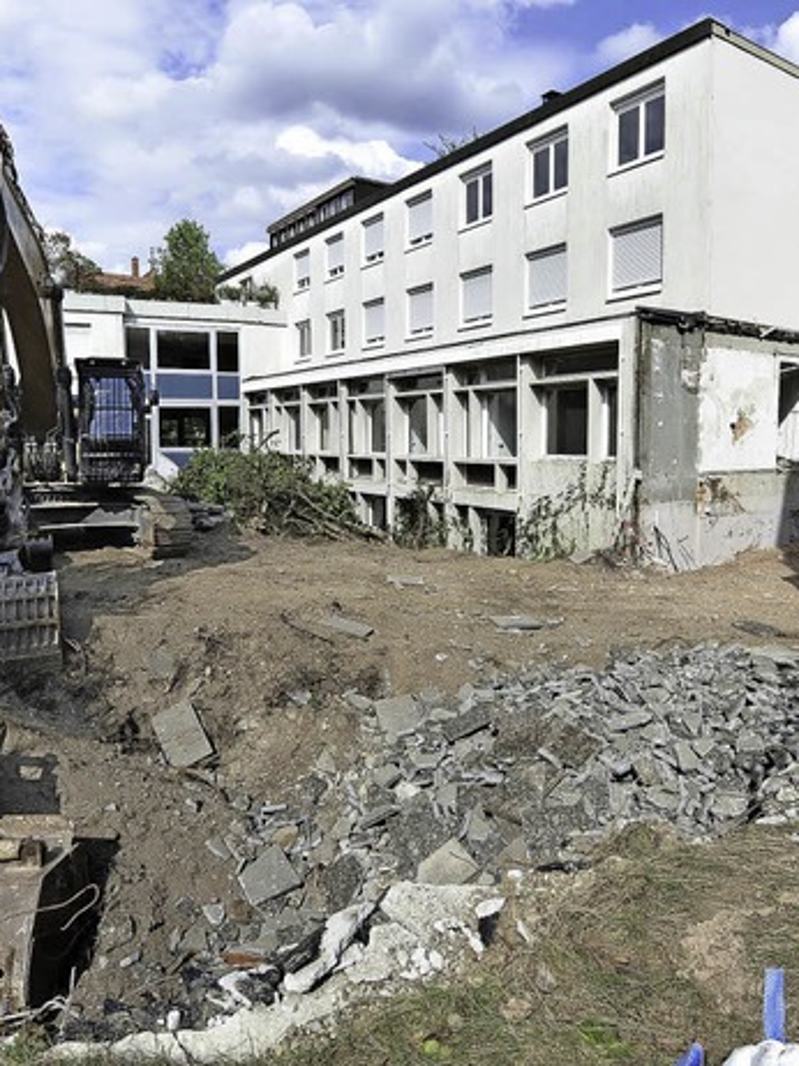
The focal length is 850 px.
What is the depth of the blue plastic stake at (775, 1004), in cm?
290.2
